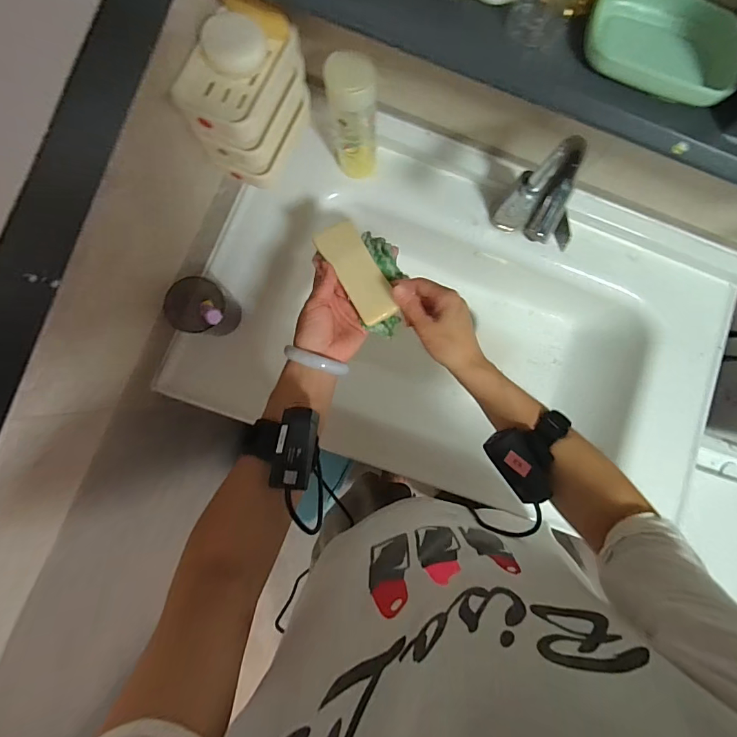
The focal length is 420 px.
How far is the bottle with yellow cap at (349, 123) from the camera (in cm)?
57.0
